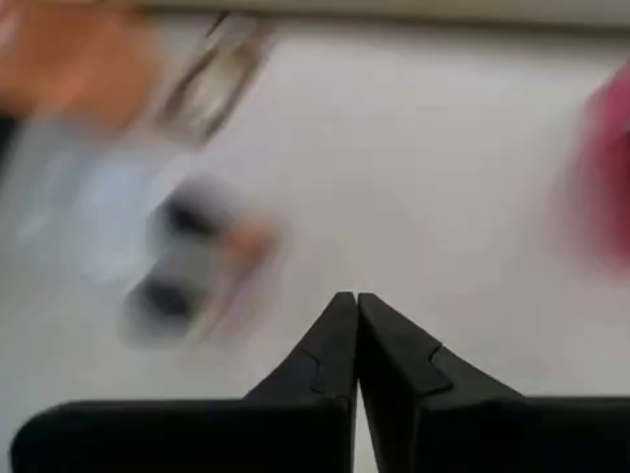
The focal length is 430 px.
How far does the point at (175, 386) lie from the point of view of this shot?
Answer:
40.3 centimetres, roughly.
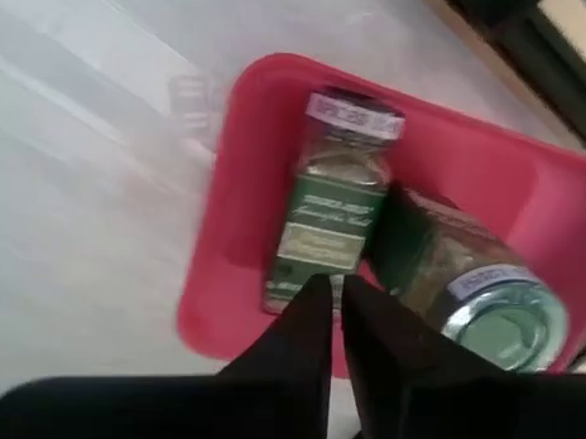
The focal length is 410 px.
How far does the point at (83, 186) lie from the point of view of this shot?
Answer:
21.2 centimetres, roughly.
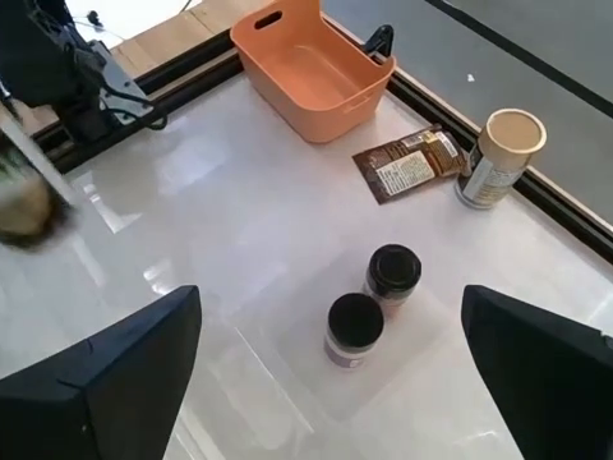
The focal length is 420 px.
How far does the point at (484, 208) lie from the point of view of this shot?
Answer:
50.5 centimetres, roughly.
